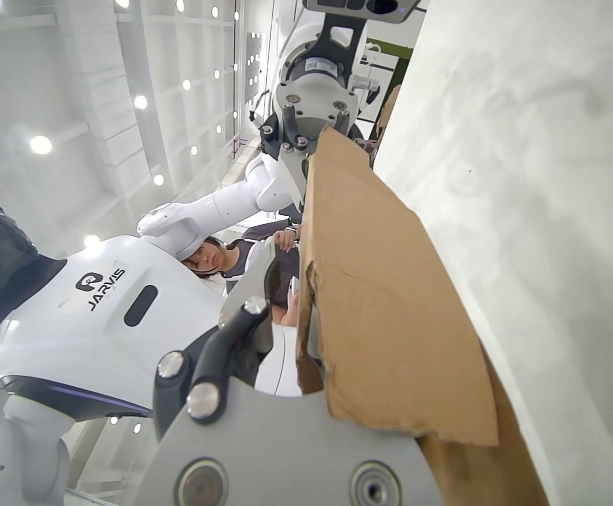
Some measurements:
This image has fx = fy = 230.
depth from camera for the surface at (77, 229)
a: 7061 millimetres b: 3777 millimetres
b
How far back from the lens is the surface at (257, 309)?
a: 136 millimetres b: 79 millimetres c: 27 millimetres d: 46 millimetres
b
Which has the larger distance to the camera, the surface at (189, 300) or the surface at (244, 34)?
a: the surface at (244, 34) b: the surface at (189, 300)
a
Which of these is closer to the viewer: the surface at (173, 25) or the surface at (221, 274)?
a: the surface at (221, 274) b: the surface at (173, 25)
a
For this image, determine the depth of the surface at (248, 326).
a: 75 millimetres b: 46 millimetres
a
